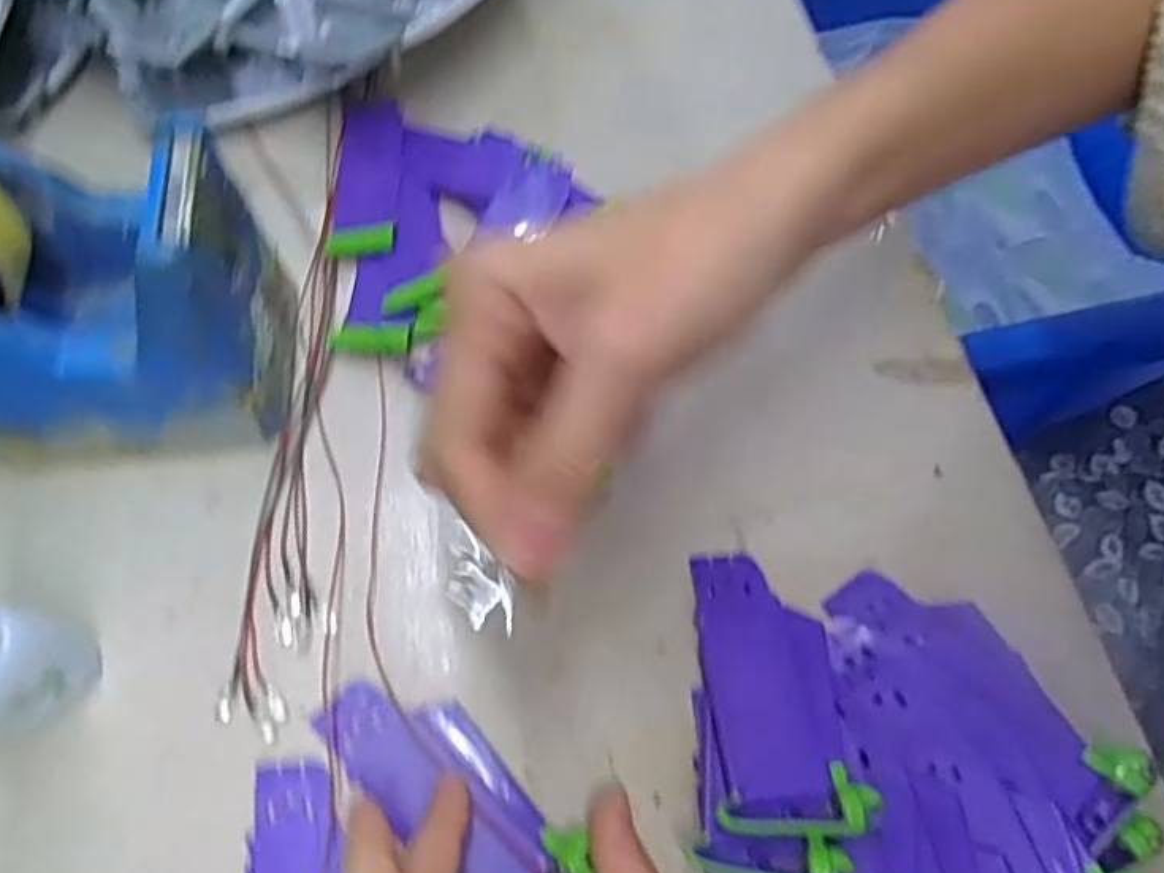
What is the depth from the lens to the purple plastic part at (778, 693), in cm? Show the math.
Edges: (746, 555), (771, 822)
Real size parallel to the image plane ≈ 8.2 cm
Apparent size = √((771 − 746)² + (822 − 555)²) = 268 px
Focal length ≈ 890 px
Distance = focal length × real size ÷ apparent size = 890 × 8.2 ÷ 268 = 27.2 cm
